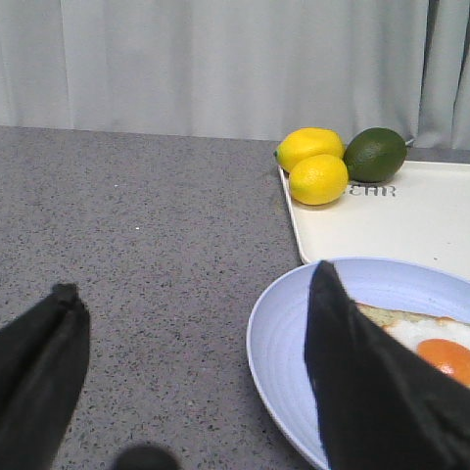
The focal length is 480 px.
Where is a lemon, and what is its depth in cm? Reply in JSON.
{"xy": [305, 142], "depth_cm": 57.4}
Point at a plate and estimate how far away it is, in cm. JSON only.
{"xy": [386, 283], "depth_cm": 40.9}
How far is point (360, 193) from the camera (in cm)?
58.3
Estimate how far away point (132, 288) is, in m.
0.418
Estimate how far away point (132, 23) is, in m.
0.652
